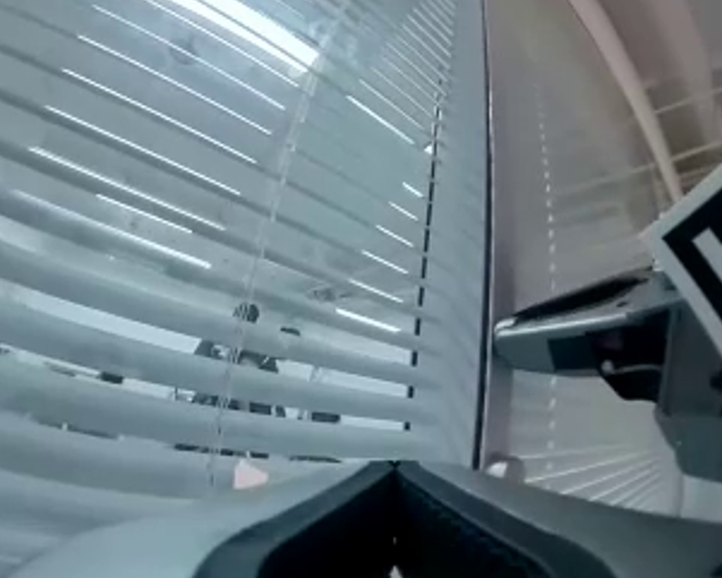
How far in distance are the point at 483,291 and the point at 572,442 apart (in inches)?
10.67

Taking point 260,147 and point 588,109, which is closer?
point 260,147

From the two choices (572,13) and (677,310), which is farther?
(572,13)

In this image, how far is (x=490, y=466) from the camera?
21.4 centimetres

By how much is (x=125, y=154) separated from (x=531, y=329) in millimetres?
225

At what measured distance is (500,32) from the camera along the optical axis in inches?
15.33

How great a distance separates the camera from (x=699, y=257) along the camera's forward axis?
0.099m

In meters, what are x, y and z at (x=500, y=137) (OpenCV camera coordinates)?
(0.127, -0.140, 0.304)

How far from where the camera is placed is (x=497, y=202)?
275 mm

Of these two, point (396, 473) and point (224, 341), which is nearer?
point (396, 473)

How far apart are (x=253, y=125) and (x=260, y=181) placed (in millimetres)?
34

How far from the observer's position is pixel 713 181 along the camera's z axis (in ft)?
0.301

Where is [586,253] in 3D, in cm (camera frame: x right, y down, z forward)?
(34.5, -5.4, 49.4)

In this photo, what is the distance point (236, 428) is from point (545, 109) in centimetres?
61.2

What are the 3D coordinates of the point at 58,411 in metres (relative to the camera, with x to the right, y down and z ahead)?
(-0.112, 0.046, 0.111)

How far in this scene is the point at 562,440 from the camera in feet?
1.177

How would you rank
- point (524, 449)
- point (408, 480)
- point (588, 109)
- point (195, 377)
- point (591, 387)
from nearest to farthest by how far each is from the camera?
point (408, 480), point (195, 377), point (524, 449), point (591, 387), point (588, 109)

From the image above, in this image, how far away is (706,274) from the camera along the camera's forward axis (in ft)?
0.320

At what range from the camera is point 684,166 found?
2764 mm

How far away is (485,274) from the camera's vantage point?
25.6cm

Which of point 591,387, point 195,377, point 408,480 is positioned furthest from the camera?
point 591,387

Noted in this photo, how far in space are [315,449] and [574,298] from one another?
0.624 ft

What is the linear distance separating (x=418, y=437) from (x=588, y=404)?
338 millimetres
